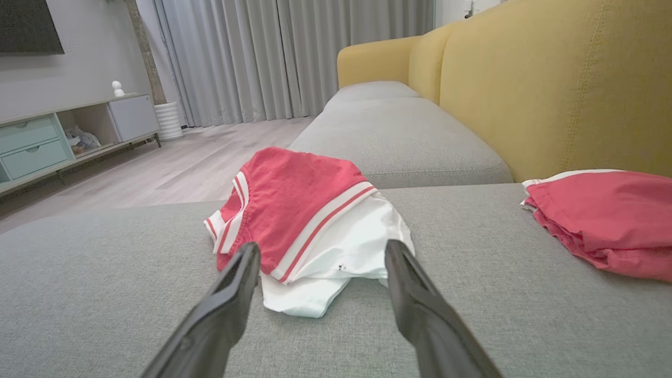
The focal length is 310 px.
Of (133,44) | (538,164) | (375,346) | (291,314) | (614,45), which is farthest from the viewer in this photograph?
(133,44)

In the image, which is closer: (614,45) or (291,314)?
(291,314)

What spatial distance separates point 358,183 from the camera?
331mm

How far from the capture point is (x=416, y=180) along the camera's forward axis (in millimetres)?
658

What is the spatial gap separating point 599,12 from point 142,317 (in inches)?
28.70

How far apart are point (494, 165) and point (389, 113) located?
1.752 feet

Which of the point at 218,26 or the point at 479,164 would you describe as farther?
the point at 218,26

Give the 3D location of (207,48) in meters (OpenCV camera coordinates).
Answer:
(-1.482, -1.606, 3.661)

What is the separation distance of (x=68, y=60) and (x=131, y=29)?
927 millimetres

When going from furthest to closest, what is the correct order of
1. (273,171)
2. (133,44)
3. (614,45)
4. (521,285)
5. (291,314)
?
(133,44) → (614,45) → (273,171) → (521,285) → (291,314)

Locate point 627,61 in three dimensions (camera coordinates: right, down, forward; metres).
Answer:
(0.441, -0.192, 0.496)

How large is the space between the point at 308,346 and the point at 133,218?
0.381 metres

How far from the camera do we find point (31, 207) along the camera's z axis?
170.3 cm

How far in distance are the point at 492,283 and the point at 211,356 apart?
0.802ft

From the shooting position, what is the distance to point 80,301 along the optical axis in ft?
0.863

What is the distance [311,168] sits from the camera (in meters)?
0.326

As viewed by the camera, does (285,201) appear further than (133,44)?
No

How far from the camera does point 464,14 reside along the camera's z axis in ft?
7.334

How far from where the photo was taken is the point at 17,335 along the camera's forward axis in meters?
0.230

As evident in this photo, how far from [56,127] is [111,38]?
143.2 centimetres

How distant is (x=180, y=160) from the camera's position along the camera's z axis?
241.2 centimetres

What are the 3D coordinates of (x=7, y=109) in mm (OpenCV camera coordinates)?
(-2209, -547, 1944)

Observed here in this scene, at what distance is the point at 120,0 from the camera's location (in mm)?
3056
